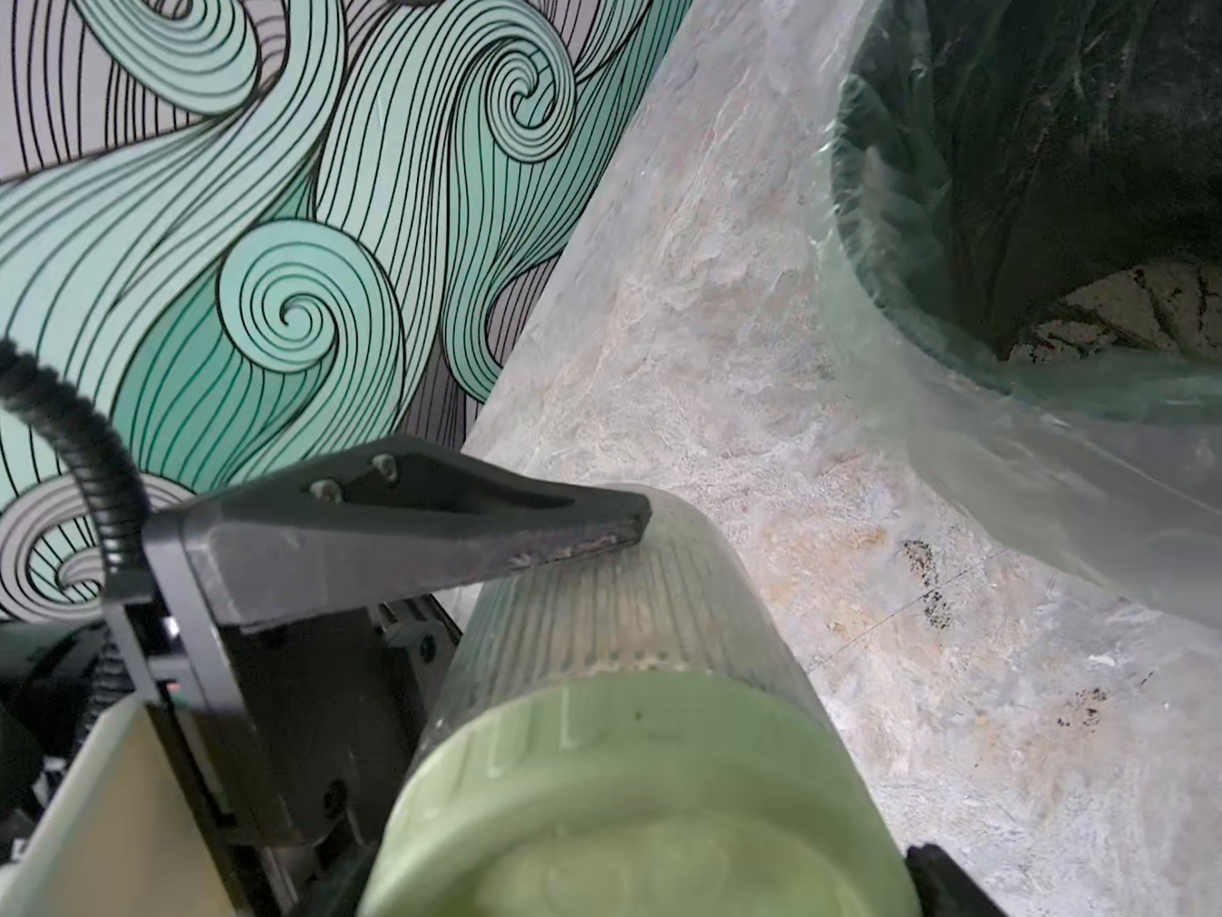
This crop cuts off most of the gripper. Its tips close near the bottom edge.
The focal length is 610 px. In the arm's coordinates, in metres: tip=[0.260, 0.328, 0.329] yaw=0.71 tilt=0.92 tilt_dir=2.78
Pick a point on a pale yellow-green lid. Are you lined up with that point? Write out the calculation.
Pale yellow-green lid: at (635, 902)
Spot straight below the gripper: (639, 881)
Gap right in the image ≈ 0.007 m
Gap up in the image ≈ 0.001 m
Image right, in the arm's axes = (cos(yaw), sin(yaw)) = (cos(0.71), sin(0.71)) = (0.758, 0.652)
Image up, in the arm's axes = (-sin(yaw), cos(yaw)) = (-0.652, 0.758)
Move = gap right × image right + gap up × image up = 0.007 × (0.758, 0.652) + 0.001 × (-0.652, 0.758) = (0.005, 0.005) m
Goal = tip + move = (0.260, 0.328) + (0.005, 0.005) = (0.265, 0.333) m
Distance to move = √(0.005² + 0.005²) = 0.007 m
Lined up (within 0.02 m)? 0.007 < 0.02, so yes
